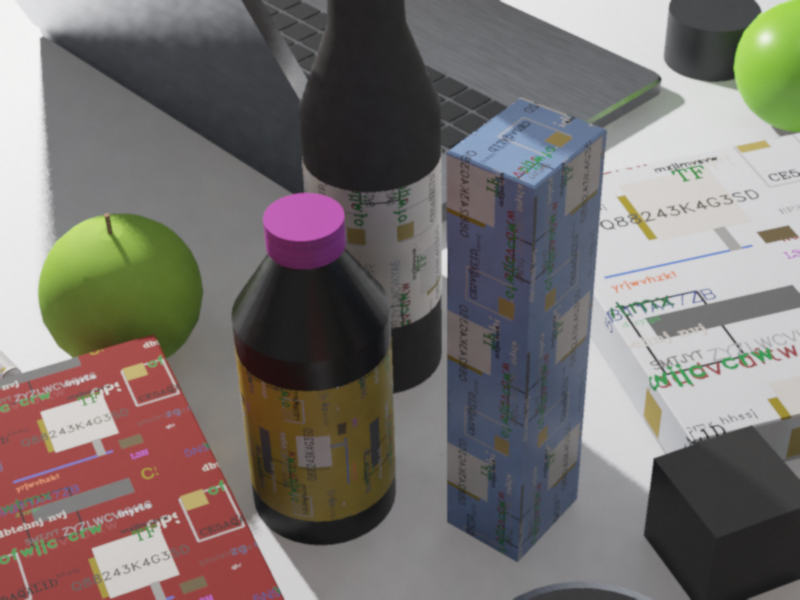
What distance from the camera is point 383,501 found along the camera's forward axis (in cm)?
61.5

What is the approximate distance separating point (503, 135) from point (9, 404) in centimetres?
24.7

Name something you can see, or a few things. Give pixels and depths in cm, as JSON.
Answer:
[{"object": "box", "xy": [519, 320], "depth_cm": 52.2}]

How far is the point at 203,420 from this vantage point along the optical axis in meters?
0.67

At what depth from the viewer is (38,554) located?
54.9 cm

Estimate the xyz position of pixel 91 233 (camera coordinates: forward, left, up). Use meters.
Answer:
(0.667, 0.140, 0.030)

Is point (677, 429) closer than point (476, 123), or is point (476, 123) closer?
point (677, 429)

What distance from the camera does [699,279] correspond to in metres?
0.70

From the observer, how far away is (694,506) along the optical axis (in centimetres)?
56.2

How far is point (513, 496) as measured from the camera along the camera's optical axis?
57.9 cm

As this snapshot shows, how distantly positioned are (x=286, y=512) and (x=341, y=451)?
4.4 centimetres

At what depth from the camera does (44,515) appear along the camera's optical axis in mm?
564

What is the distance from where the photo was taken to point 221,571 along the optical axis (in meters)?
0.54

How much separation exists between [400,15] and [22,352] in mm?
263

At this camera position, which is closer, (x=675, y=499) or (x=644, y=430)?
(x=675, y=499)

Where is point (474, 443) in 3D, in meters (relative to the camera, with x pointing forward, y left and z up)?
(0.577, -0.029, -0.057)

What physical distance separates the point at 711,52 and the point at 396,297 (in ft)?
1.09

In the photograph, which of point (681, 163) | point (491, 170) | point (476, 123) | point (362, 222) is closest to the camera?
point (491, 170)
